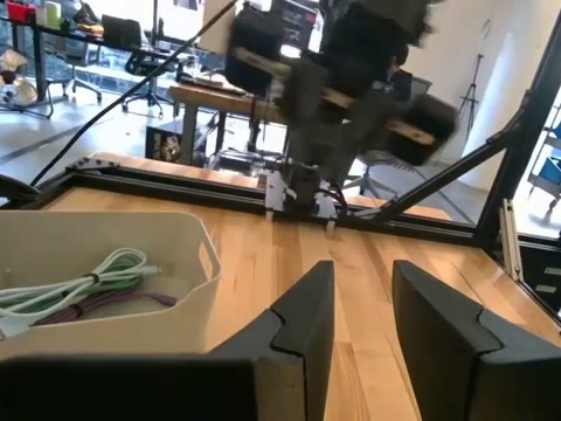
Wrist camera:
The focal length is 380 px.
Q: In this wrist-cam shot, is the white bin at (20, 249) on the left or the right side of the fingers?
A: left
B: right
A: A
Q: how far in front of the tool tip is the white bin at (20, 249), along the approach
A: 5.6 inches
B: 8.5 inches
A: B
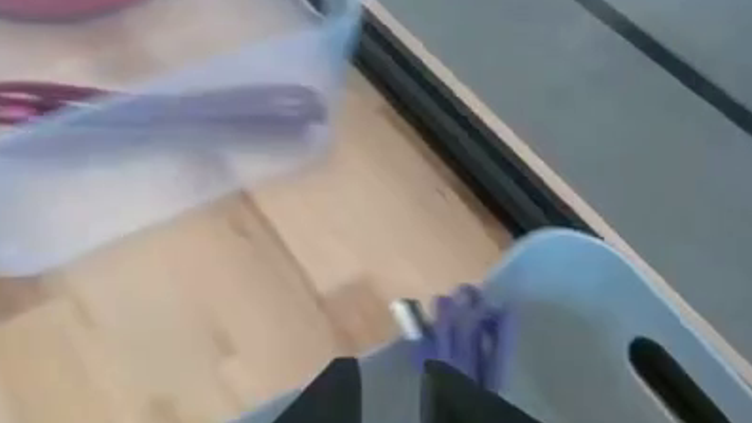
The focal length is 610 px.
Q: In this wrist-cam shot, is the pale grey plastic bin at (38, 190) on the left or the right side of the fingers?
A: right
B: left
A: B
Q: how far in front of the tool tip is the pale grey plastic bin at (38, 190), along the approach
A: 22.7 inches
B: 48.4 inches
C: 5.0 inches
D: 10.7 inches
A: C
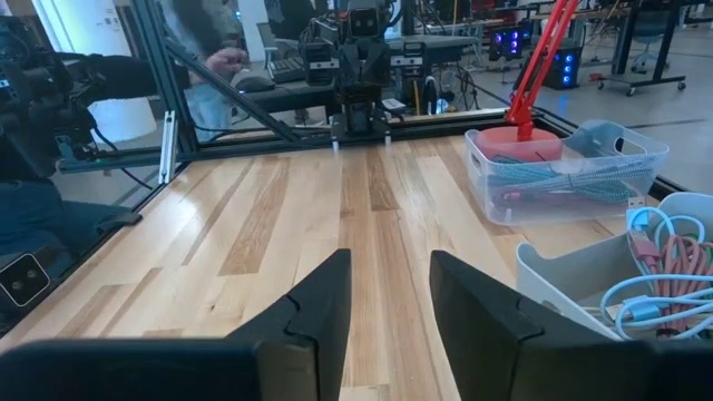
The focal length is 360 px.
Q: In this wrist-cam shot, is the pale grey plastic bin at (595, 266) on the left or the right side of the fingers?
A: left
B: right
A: B
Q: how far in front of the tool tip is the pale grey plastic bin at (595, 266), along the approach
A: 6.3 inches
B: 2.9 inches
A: A
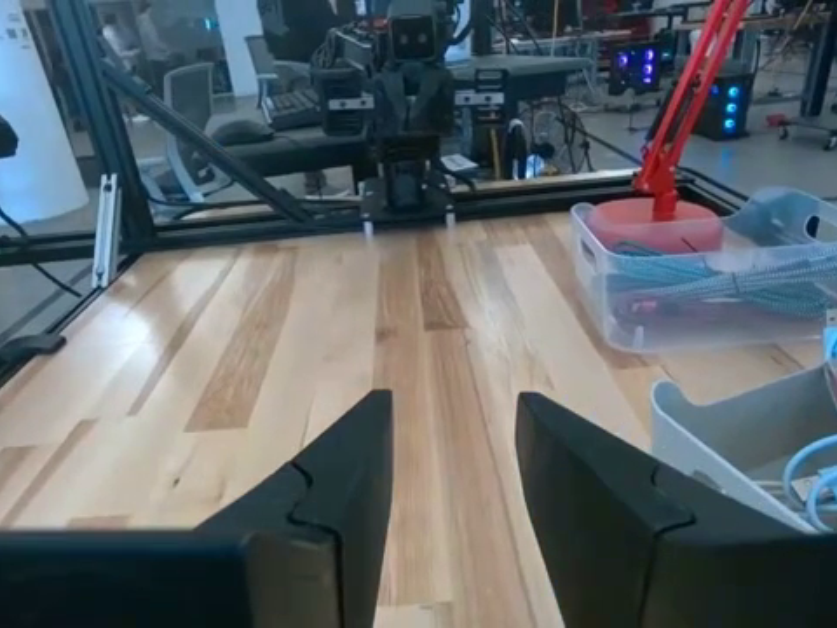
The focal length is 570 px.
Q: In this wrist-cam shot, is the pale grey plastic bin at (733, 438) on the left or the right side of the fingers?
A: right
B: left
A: A
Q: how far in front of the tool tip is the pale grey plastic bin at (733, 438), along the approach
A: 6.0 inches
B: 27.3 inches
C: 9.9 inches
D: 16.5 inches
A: A
